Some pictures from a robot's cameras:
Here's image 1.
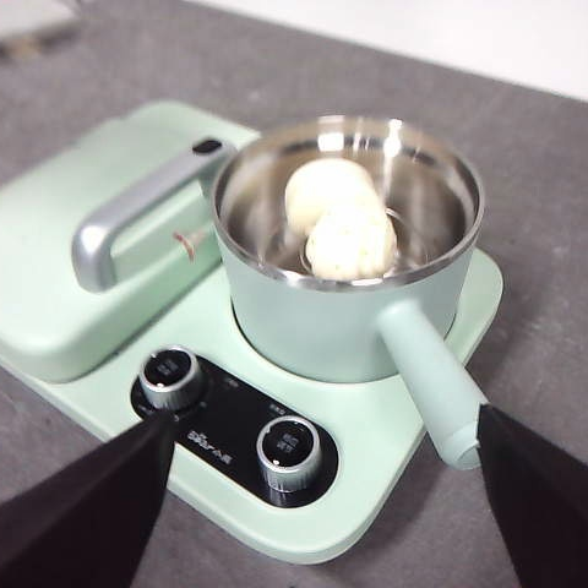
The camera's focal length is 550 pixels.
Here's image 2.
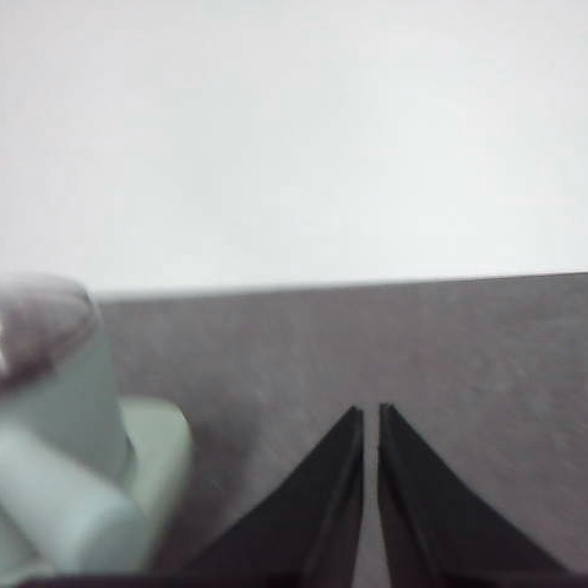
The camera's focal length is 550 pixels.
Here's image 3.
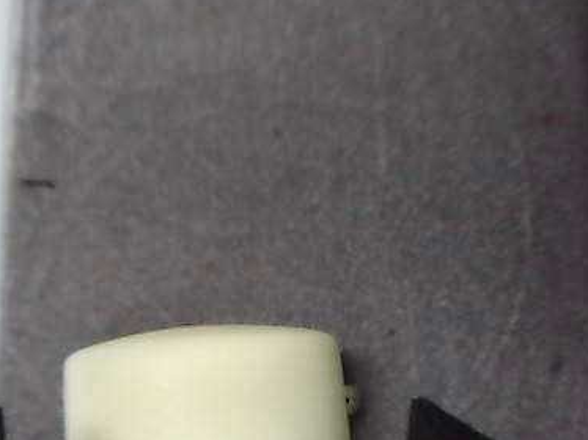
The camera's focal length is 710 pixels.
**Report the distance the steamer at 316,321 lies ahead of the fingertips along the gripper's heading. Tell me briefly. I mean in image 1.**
About 16.3 centimetres, forward only.

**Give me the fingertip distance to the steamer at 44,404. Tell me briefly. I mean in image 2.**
I'd put it at 19.4 centimetres.

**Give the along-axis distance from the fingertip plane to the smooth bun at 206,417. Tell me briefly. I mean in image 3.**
Something like 1.0 centimetres.

